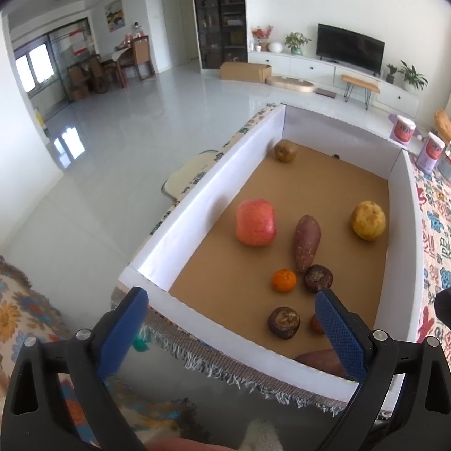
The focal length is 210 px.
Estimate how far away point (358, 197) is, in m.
0.373
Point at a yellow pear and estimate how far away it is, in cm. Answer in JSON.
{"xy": [368, 220], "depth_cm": 28.4}
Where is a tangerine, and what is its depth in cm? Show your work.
Pixel: (283, 280)
Edge pixels: (284, 268), (284, 293)
Size in pixels = 293 − 268 = 25 px
True size ≈ 3.3 cm
Distance from the camera = focal length × true size / size in pixels = 210 × 3.3 / 25 = 27.7 cm
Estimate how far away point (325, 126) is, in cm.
40.9
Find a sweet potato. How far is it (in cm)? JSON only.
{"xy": [307, 242], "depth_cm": 28.6}
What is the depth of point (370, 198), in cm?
37.2
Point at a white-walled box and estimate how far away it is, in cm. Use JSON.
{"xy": [177, 226], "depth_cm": 23.8}
